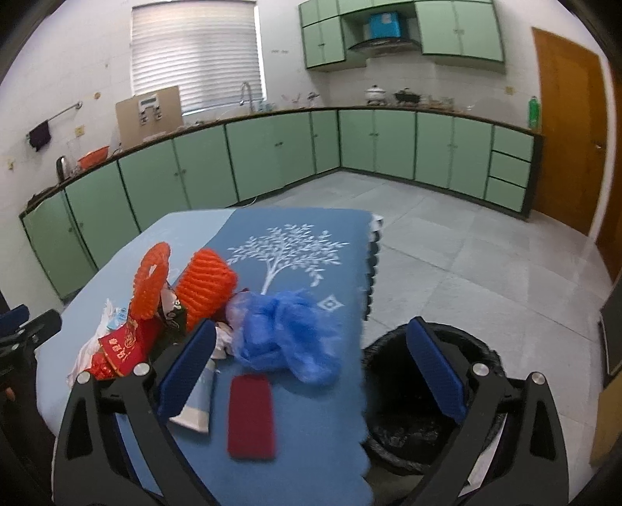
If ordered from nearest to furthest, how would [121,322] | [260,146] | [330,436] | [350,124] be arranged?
1. [330,436]
2. [121,322]
3. [260,146]
4. [350,124]

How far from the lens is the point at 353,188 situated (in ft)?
6.930

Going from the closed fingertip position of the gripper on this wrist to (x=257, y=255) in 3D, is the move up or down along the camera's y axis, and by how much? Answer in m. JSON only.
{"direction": "up", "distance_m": 0.035}

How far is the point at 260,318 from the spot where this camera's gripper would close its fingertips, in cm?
9.8

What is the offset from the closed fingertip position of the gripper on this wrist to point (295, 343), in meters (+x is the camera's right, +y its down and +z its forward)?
(-0.016, 0.041, 0.070)

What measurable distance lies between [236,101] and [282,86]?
2.044 ft

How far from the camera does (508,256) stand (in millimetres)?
1080

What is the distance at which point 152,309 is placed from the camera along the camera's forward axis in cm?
16.8

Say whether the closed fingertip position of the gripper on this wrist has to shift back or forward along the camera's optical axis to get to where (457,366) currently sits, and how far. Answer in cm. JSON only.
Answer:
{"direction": "back", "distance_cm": 6.0}

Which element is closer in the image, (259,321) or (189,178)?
(259,321)

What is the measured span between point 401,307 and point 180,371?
95.5 cm

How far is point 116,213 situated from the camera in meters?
1.188

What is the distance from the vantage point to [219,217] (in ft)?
1.817

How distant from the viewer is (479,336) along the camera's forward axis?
0.718 metres

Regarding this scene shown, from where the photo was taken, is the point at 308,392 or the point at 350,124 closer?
the point at 308,392

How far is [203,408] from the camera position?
6.38 inches

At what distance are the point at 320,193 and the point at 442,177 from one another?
114.6cm

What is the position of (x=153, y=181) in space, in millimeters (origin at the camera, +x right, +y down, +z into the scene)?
(-1115, -514, 1348)

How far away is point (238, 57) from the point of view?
1747mm

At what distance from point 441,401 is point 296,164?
7.613 feet

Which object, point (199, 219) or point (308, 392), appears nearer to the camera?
point (308, 392)

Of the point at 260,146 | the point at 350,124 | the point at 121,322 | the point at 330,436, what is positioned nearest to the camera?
the point at 330,436

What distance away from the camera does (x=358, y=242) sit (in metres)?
0.411

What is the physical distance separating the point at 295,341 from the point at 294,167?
2187mm

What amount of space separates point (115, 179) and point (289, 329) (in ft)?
5.491

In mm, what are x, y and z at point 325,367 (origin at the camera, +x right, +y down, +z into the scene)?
(12, 97, 191)

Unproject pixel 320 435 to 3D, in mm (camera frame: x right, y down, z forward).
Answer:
(7, 155, 162)
